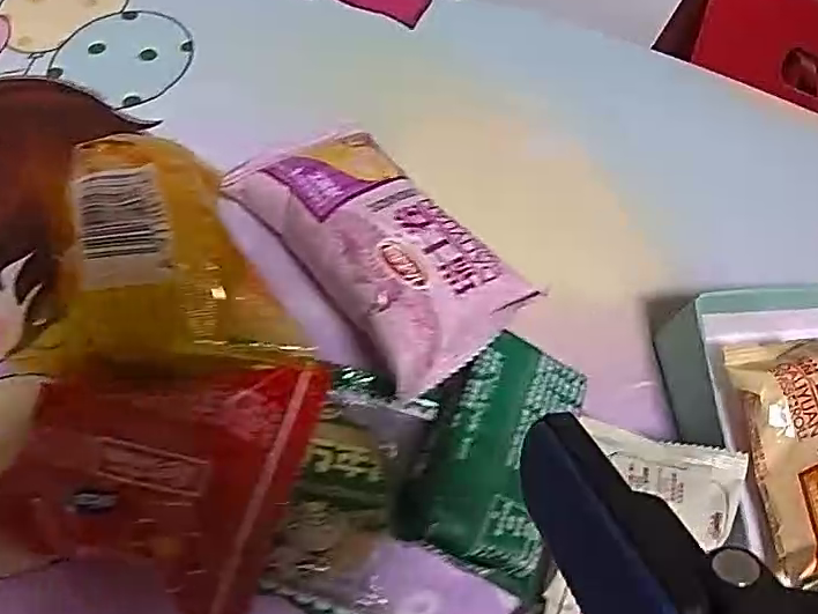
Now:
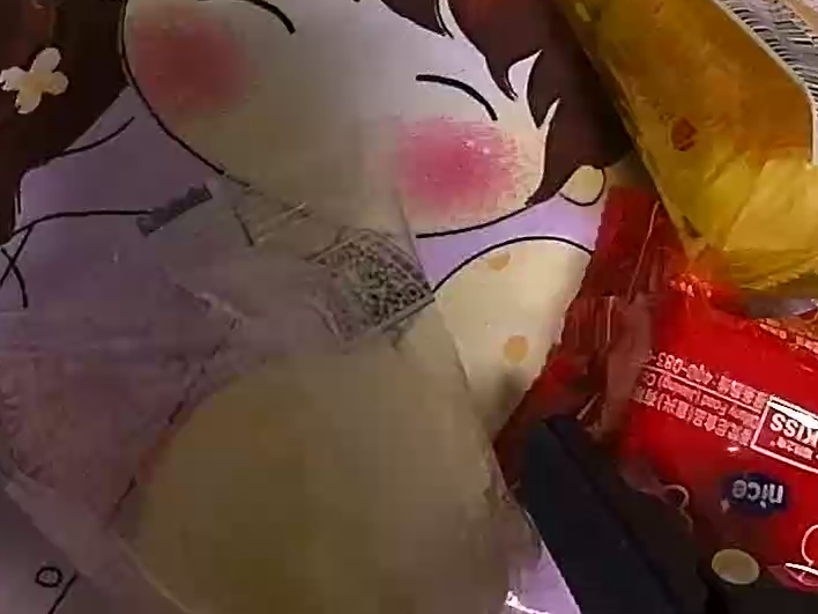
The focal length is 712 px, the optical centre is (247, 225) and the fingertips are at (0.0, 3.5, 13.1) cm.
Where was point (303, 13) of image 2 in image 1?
out of view
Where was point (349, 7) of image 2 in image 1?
out of view
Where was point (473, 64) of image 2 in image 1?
out of view
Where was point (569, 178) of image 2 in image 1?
[41, 333]
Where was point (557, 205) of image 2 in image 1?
[31, 352]
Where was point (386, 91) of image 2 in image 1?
out of view
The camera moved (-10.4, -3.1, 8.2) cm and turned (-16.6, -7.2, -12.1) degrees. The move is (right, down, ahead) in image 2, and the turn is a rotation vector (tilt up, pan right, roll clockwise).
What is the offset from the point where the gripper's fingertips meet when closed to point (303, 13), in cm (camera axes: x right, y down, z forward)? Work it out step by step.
In image 1: out of view, so can't triangulate
Depth by eye ≈ 14.2 cm
Right of the camera ≈ 1.2 cm
Down from the camera ≈ -4.4 cm
From the fingertips = (right, down, depth) - fingertips = (1.2, -4.4, 14.2) - (0.0, 3.5, 13.1) = (1.2, -7.9, 1.1) cm
Between the fingers? no
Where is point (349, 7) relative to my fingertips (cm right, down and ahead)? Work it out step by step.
In image 1: out of view, so can't triangulate
Depth by eye ≈ 14.4 cm
Right of the camera ≈ 2.2 cm
Down from the camera ≈ -4.6 cm
From the fingertips = (right, down, depth) - fingertips = (2.2, -4.6, 14.4) - (0.0, 3.5, 13.1) = (2.2, -8.1, 1.3) cm
Between the fingers? no
